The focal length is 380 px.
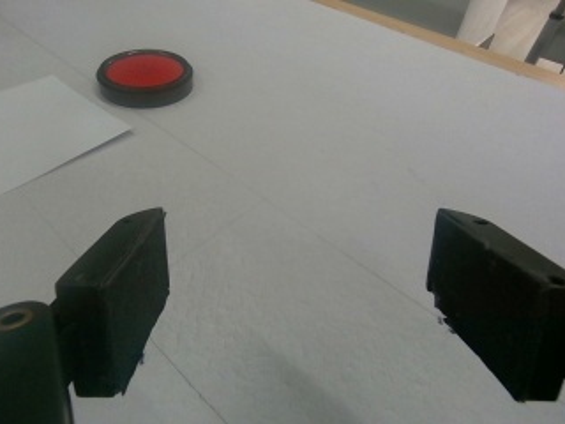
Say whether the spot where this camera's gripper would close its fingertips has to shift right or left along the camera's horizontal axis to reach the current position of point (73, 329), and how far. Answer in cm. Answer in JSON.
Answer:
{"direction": "left", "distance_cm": 4.0}

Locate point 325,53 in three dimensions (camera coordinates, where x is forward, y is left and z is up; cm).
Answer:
(35.5, -4.0, 14.6)

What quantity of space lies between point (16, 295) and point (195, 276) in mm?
74

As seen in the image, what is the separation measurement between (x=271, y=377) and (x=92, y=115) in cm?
20.5

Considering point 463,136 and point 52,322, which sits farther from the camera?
point 463,136

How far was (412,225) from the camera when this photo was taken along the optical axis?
0.681 ft

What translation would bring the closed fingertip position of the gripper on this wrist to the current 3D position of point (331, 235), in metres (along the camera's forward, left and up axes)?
(0.083, -0.021, -0.004)

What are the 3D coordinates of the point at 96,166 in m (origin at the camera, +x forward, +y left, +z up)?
(0.214, 0.107, 0.026)

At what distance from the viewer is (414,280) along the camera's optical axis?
0.182 m

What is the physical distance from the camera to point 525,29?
1928mm

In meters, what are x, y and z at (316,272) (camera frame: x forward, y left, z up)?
(0.179, -0.016, -0.028)

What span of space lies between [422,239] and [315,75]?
0.183 metres

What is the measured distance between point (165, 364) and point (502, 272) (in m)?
0.117

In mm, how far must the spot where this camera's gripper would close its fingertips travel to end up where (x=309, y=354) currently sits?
61

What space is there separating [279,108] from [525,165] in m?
0.168

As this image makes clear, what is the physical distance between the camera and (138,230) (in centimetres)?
8.6

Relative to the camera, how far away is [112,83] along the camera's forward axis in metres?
0.260

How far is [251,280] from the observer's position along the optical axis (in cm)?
17.2

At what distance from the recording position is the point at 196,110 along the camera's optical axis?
0.871 ft

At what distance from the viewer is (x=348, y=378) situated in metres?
0.146

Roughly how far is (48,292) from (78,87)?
0.179 meters

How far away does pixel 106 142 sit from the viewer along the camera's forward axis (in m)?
0.231

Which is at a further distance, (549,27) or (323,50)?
(549,27)

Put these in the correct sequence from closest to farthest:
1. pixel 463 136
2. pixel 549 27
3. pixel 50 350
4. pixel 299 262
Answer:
pixel 50 350, pixel 299 262, pixel 463 136, pixel 549 27

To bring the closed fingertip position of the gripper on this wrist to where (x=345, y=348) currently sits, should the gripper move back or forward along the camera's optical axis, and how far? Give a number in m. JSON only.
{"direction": "forward", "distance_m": 0.041}

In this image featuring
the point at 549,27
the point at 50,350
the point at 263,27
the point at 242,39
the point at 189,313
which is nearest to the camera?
the point at 50,350
